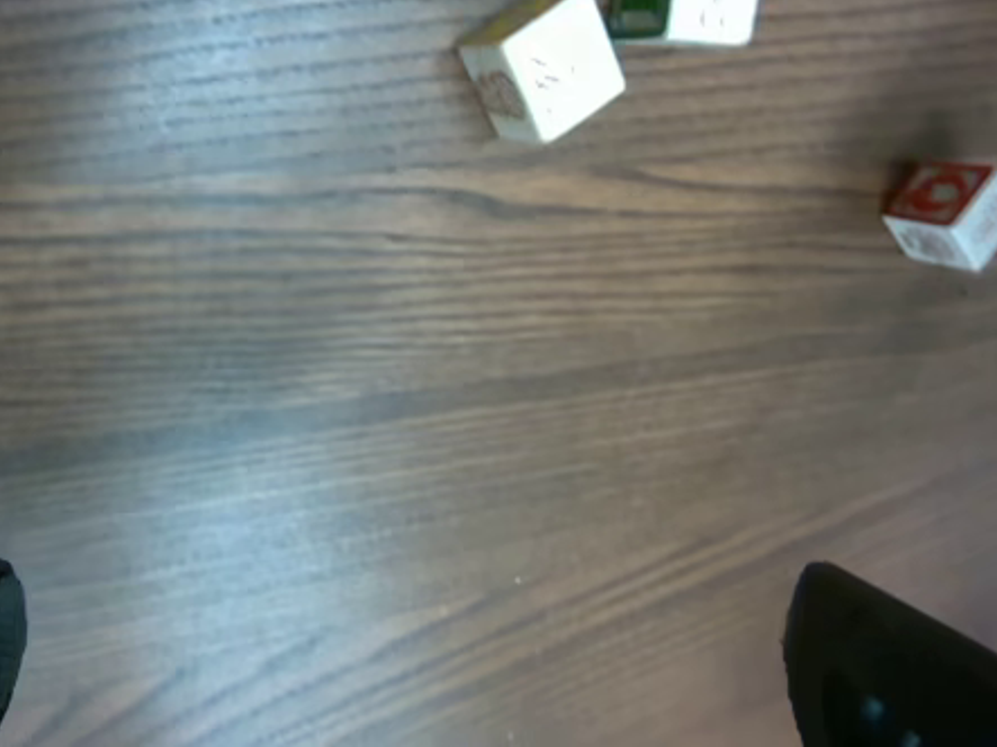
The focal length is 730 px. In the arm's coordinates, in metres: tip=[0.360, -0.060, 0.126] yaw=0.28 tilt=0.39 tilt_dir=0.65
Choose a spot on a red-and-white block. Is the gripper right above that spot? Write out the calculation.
Red-and-white block: pixel (955, 214)
Going straight down, the gripper lands at: (225, 322)
Gap right in the image: about 0.273 m
Gap up in the image: about 0.023 m
Image right, in the arm's axes = (cos(yaw), sin(yaw)) = (cos(0.28), sin(0.28)) = (0.961, 0.276)
Image up, in the arm's axes = (-sin(yaw), cos(yaw)) = (-0.276, 0.961)
Move = gap right * image right + gap up * image up = 0.273 * (0.961, 0.276) + 0.023 * (-0.276, 0.961) = (0.256, 0.097) m
Target = tip + move = (0.360, -0.060) + (0.256, 0.097) = (0.616, 0.037) m
Distance to move = sqrt(0.256^2 + 0.097^2) = 0.274 m
Lined up (within 0.02 m)? 0.274 >= 0.02, so no
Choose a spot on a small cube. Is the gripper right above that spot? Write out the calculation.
Small cube: pixel (543, 68)
Going straight down, the gripper lands at: (225, 322)
Gap right in the image: about 0.083 m
Gap up in the image: about 0.071 m
Image right, in the arm's axes = (cos(yaw), sin(yaw)) = (cos(0.28), sin(0.28)) = (0.961, 0.276)
Image up, in the arm's axes = (-sin(yaw), cos(yaw)) = (-0.276, 0.961)
Move = gap right * image right + gap up * image up = 0.083 * (0.961, 0.276) + 0.071 * (-0.276, 0.961) = (0.060, 0.091) m
Target = tip + move = (0.360, -0.060) + (0.060, 0.091) = (0.420, 0.031) m
Distance to move = sqrt(0.060^2 + 0.091^2) = 0.109 m
Lined up (within 0.02 m)? 0.109 >= 0.02, so no
